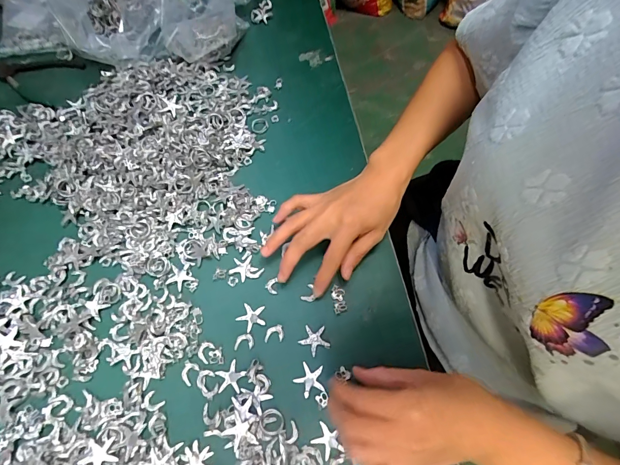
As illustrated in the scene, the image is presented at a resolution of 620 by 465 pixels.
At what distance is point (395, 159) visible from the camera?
0.351 metres

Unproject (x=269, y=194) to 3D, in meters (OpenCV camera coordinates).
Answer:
(-0.047, -0.045, 0.403)

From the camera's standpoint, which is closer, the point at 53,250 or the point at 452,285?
the point at 452,285

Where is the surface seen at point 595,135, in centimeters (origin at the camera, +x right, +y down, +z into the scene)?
(15.4, -5.3, 18.6)

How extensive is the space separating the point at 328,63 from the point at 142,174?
29.5 cm

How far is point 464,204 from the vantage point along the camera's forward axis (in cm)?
26.4

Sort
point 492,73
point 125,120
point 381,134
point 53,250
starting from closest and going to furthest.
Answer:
1. point 492,73
2. point 53,250
3. point 125,120
4. point 381,134

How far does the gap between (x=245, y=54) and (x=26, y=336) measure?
438 millimetres

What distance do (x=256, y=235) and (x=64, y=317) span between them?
0.677 feet

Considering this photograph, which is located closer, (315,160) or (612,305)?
(612,305)

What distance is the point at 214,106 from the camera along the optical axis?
0.455 m

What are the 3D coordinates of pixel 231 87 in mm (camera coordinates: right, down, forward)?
(-108, -200, 473)

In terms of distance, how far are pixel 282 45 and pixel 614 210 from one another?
1.537 feet

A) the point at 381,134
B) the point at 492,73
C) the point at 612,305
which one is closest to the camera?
the point at 612,305

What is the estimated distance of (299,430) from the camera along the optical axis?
0.977ft

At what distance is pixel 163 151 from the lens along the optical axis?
1.339 ft

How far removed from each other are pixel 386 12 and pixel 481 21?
62.79 inches

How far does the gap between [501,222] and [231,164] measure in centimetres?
30.0

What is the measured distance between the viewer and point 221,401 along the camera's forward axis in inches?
12.18

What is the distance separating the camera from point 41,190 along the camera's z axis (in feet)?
1.327

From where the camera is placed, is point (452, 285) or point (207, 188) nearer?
point (452, 285)

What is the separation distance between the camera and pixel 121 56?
0.482 metres

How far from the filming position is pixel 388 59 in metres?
1.548
